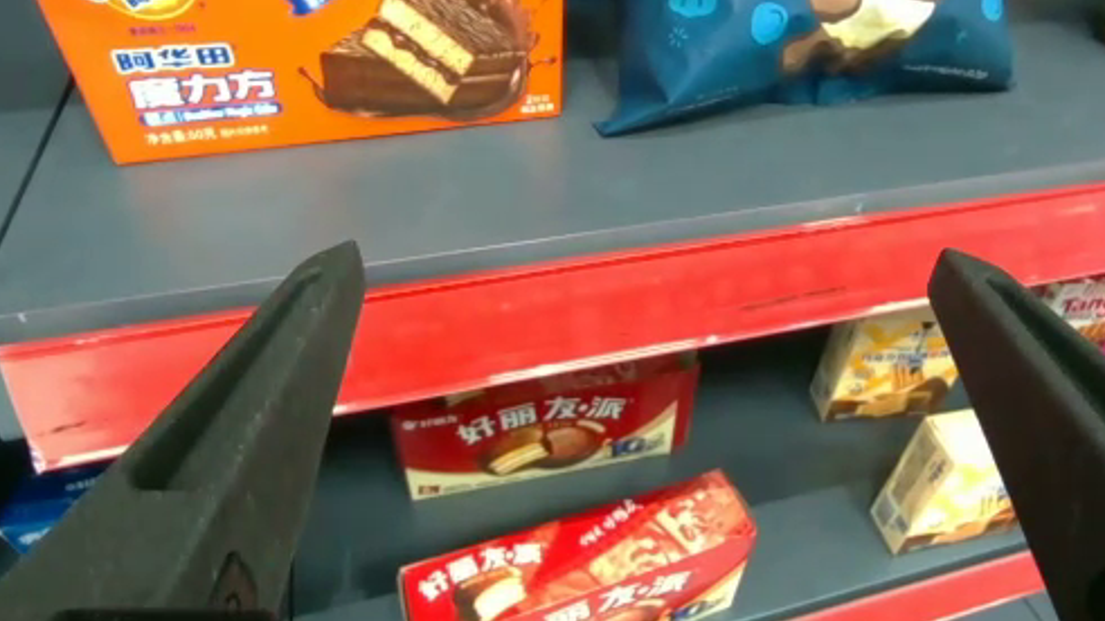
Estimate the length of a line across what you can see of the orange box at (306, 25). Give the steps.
Real size ≈ 17.5 cm
Opposite edges: (50, 25), (561, 25)
Size in pixels = 561 - 50 = 511 px
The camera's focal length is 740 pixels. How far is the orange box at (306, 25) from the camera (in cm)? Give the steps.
Depth = focal length * real size / size in pixels = 740 * 17.5 / 511 = 25.3 cm
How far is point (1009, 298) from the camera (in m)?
0.108
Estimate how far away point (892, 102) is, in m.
0.340
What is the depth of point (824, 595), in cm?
59.3
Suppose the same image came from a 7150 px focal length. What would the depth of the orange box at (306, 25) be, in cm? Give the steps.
Depth = focal length * real size / size in pixels = 7150 * 17.5 / 511 = 244.9 cm
